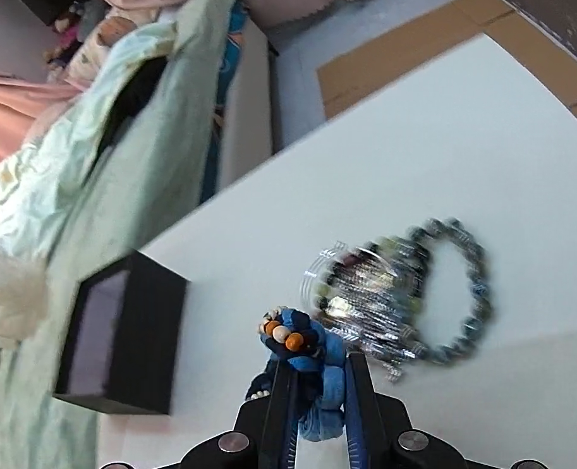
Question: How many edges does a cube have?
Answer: A cube has 12 edges.

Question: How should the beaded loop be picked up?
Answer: Grip it gently and lift it slowly so the string doesn't snag or break.

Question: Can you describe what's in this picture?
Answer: A dark gripper is at a blue item with orange beads on a white surface, with beaded jewelry, a tangle of silvery strands and a black box nearby, and fabric in the background.

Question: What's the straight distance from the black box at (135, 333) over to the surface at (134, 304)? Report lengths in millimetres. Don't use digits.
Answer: Twenty-one millimetres.

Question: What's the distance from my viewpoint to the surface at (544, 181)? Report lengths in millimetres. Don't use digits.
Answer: One hundred sixty-two millimetres.

